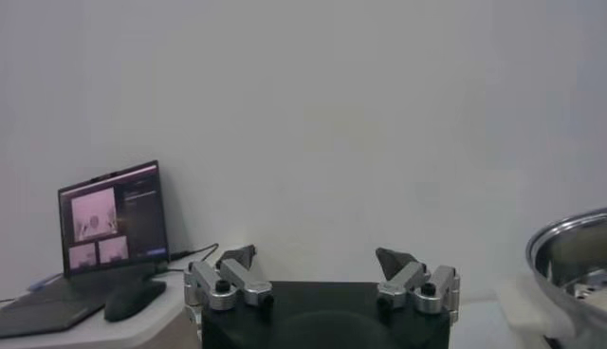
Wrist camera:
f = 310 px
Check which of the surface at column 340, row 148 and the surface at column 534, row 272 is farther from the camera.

the surface at column 340, row 148

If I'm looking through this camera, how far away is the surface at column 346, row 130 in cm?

66.9 cm

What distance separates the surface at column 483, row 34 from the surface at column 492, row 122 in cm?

16.5 cm

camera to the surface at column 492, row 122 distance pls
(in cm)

59.0 cm

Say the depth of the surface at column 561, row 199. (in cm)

57.2 cm

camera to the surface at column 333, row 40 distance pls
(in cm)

65.8 cm

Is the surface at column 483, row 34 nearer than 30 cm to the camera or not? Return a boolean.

false

